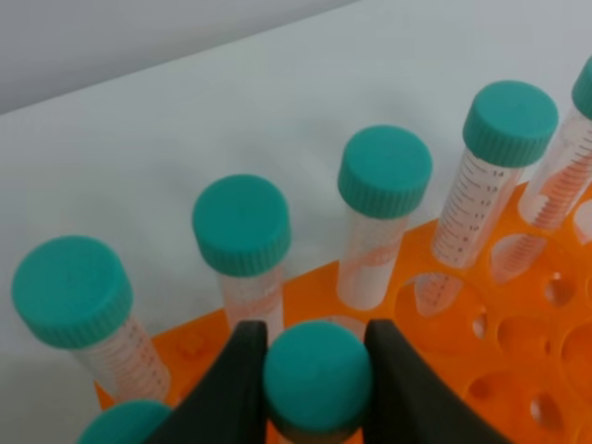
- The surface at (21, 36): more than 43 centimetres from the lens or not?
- No
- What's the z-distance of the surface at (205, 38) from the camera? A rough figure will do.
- The distance from the camera to the surface at (205, 38) comes out to 35 centimetres.
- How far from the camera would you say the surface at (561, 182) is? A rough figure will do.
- The image puts the surface at (561, 182) at a depth of 18 centimetres.
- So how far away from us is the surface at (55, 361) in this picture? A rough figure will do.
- The surface at (55, 361) appears at a camera distance of 22 centimetres.
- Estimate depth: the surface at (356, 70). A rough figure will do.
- Looking through the camera, the surface at (356, 70) is about 33 centimetres away.
